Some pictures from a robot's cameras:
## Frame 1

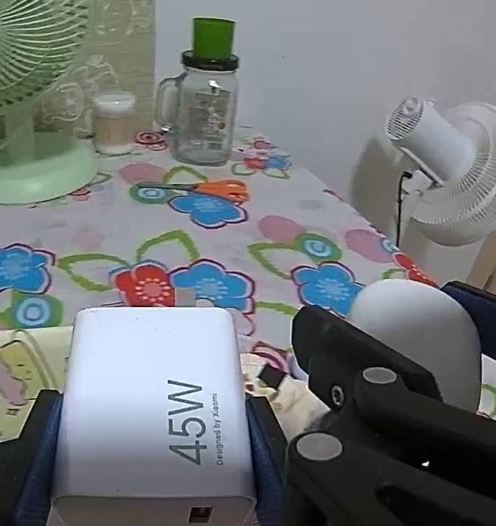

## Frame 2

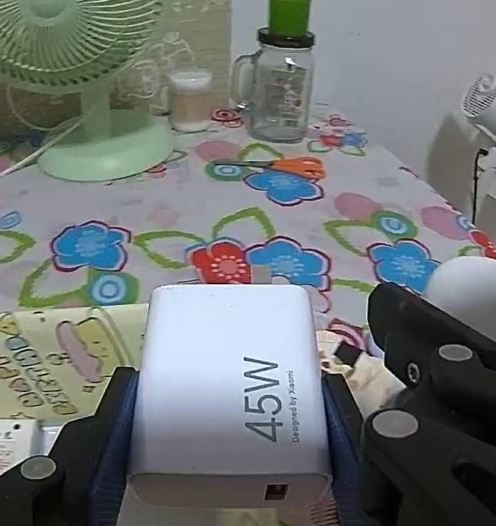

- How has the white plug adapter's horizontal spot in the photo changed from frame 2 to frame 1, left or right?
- Left
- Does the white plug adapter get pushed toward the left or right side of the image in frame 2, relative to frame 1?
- Right
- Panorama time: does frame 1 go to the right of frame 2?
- Yes
